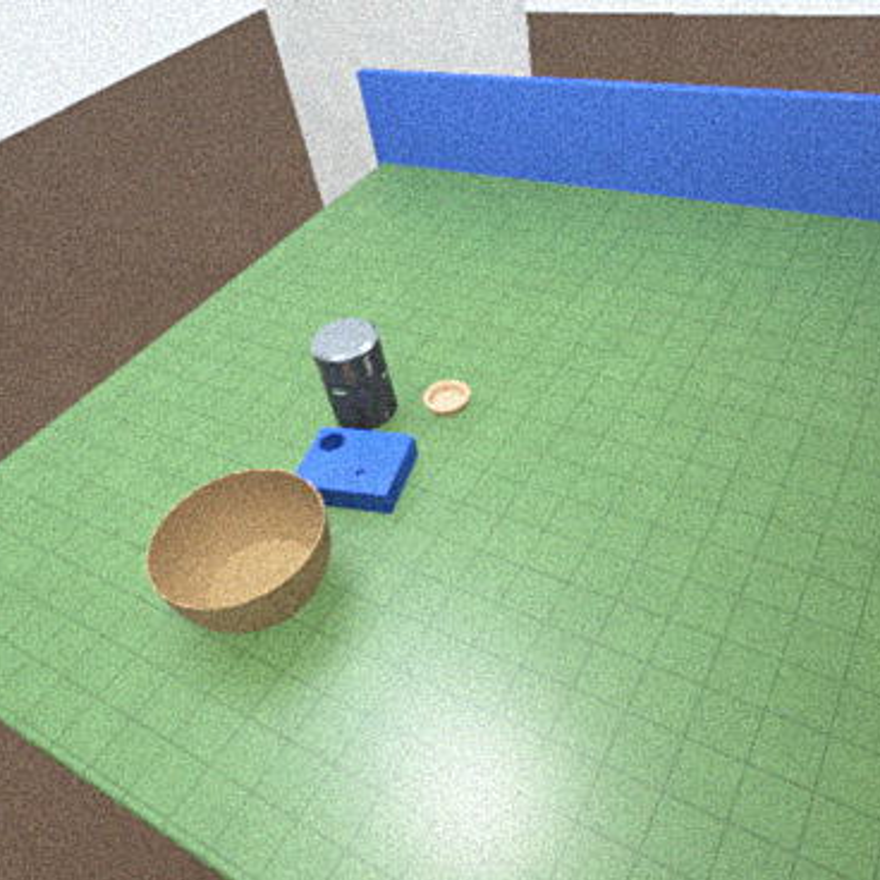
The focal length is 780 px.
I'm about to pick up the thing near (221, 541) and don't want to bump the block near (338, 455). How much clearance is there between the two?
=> About 0.035 m
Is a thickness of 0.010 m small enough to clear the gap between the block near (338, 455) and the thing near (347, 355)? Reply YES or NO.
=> YES
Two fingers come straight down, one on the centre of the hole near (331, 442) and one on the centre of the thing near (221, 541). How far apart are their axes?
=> About 0.172 m
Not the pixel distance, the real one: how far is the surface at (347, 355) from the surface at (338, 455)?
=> About 0.106 m
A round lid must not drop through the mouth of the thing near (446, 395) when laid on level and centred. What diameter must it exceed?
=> About 0.043 m
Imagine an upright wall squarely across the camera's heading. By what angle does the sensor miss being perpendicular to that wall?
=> About 48 deg
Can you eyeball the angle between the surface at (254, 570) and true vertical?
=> About 90 deg
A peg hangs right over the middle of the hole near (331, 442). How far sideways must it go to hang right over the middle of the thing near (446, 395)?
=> About 0.142 m
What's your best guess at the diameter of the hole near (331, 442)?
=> About 0.029 m
